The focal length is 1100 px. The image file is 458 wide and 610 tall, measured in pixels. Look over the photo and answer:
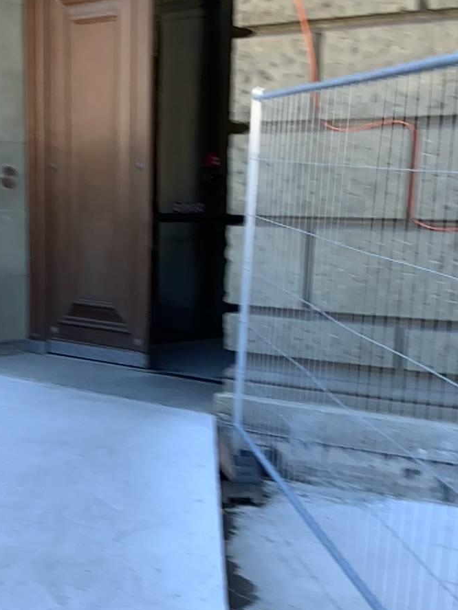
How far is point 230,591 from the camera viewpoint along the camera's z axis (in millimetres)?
4450

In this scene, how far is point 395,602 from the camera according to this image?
4315mm

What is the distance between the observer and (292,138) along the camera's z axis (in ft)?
15.9

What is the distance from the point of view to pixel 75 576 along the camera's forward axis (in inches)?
159
